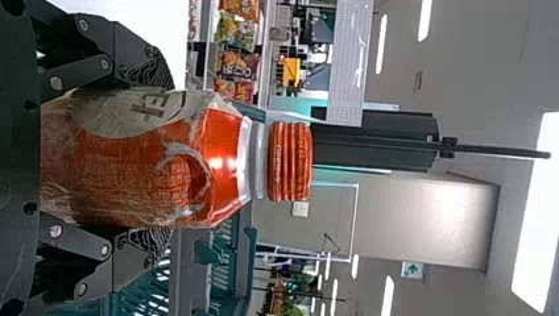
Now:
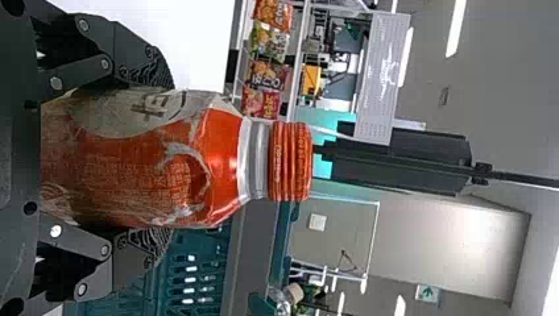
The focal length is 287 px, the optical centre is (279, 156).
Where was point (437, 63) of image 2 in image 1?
[410, 48]
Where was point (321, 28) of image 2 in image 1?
[297, 19]
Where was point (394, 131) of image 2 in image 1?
[365, 112]
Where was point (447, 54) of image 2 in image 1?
[419, 38]
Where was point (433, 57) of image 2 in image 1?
[406, 41]
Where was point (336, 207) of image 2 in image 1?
[318, 192]
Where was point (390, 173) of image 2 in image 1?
[364, 153]
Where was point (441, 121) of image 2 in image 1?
[415, 104]
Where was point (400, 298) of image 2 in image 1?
[388, 278]
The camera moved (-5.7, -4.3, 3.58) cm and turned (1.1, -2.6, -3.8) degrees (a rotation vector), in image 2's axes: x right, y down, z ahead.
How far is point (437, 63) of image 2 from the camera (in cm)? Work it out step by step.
Same point in image 1: (410, 48)
Lens distortion: small
Without the rotation = (410, 48) rotated by (-1.1, 2.6, 3.8) degrees = (432, 61)
Disparity in x = 432 - 437 = -5 px, too small to triangulate
Depth: about 443.3 cm
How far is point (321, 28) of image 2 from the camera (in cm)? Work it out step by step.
Same point in image 1: (297, 19)
Lens distortion: small
Without the rotation = (297, 19) rotated by (-1.1, 2.6, 3.8) degrees = (319, 27)
Disparity in x = 319 - 321 = -2 px, too small to triangulate
Depth: about 850.8 cm
